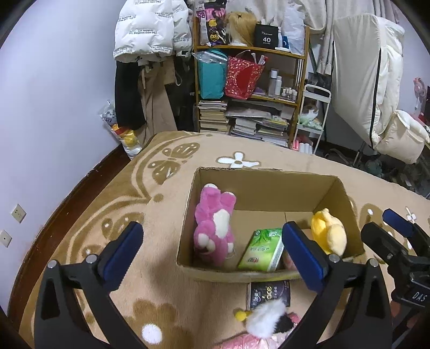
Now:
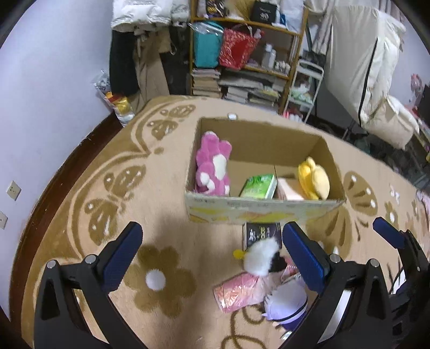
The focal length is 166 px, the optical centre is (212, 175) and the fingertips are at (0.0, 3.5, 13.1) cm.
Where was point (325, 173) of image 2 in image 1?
[342, 228]
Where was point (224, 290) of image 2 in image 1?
out of view
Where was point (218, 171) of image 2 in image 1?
[219, 229]
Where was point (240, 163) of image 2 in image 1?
[246, 212]
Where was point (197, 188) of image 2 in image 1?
[196, 250]
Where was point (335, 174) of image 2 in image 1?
[354, 225]
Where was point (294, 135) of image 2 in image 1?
[306, 180]
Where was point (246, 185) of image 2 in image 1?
[252, 241]
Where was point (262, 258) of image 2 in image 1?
[266, 322]
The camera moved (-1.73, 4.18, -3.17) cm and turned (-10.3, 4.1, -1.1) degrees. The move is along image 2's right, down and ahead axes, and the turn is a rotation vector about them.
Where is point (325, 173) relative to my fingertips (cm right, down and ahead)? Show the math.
In image 1: (342, 228)
Lens distortion: too large to triangulate
Estimated depth ≈ 20.2 cm
Right of the camera ≈ 16.4 cm
Down from the camera ≈ -0.2 cm
Offset = (right, down, depth) - fingertips = (16.4, -0.2, 20.2) - (0.0, 3.5, 13.1) = (16.4, -3.7, 7.1) cm
Between the fingers? no
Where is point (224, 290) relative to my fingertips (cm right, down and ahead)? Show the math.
In image 1: out of view, so can't triangulate
Estimated depth ≈ 19.6 cm
Right of the camera ≈ 1.6 cm
Down from the camera ≈ 16.6 cm
Offset = (right, down, depth) - fingertips = (1.6, 16.6, 19.6) - (0.0, 3.5, 13.1) = (1.6, 13.1, 6.5) cm
Between the fingers? no
